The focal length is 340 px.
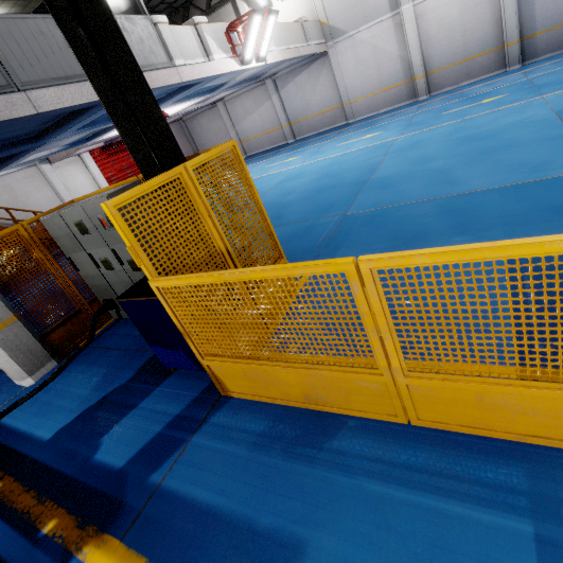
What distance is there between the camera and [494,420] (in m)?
2.26

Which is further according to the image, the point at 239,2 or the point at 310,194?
the point at 239,2

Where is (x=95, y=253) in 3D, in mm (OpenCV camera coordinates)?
(-3028, -478, 5718)

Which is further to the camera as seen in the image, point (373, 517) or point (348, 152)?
point (348, 152)

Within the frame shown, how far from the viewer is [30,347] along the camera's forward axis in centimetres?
575

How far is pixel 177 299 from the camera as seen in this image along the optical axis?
3.12 metres

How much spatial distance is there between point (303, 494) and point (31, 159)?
15030mm

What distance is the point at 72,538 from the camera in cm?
305

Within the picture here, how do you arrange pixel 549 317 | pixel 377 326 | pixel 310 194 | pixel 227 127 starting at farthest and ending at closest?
pixel 227 127 → pixel 310 194 → pixel 549 317 → pixel 377 326

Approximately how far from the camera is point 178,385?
424 centimetres

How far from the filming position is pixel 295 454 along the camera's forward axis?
284cm

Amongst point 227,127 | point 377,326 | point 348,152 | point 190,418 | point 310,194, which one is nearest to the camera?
point 377,326

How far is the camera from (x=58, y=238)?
19.5ft

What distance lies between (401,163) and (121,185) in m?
6.52

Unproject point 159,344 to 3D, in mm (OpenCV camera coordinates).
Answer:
(-1407, 711, 4092)

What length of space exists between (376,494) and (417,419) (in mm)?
592

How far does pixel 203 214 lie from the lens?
12.0ft

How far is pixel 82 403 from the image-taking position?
4.74 meters

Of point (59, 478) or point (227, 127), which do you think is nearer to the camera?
point (59, 478)

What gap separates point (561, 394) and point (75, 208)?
5.99m

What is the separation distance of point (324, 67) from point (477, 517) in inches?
808

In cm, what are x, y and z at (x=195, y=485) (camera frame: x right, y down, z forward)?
(-70, 168, 299)

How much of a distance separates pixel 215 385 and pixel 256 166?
15.4 m
